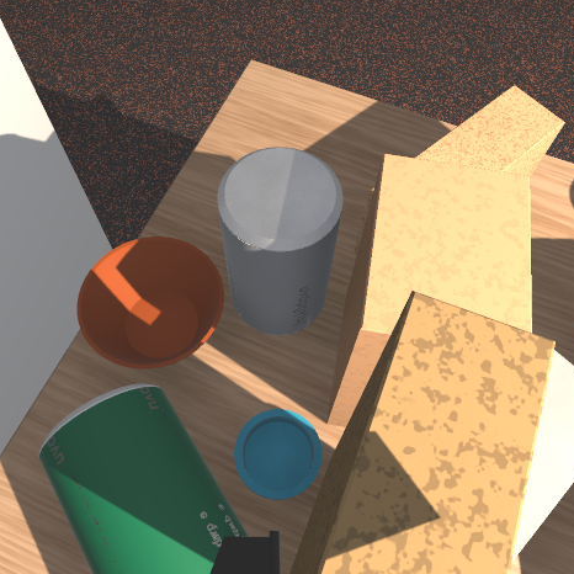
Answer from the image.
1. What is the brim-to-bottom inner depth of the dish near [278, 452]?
0.01 m.
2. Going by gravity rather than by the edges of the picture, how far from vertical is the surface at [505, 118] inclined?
90 deg.
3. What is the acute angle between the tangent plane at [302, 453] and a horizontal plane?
0 deg.
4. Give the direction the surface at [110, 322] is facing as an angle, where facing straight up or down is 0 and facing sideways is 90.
64 deg.
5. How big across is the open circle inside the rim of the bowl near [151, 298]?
0.09 m.
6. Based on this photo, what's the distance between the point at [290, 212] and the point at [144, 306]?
0.15 m.
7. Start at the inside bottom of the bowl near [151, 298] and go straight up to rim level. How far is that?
0.04 m.
